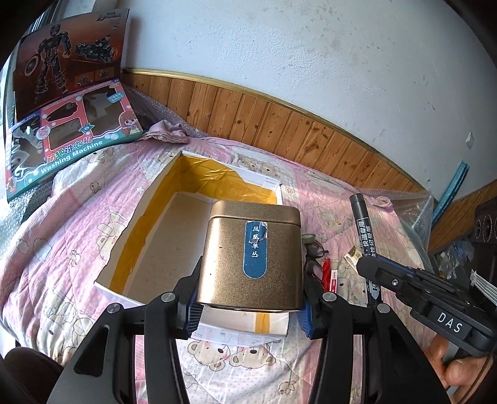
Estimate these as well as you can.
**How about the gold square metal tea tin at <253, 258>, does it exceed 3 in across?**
No

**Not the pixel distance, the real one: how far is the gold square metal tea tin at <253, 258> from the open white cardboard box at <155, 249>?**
309 mm

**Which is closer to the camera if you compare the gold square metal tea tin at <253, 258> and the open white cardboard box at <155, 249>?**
The gold square metal tea tin

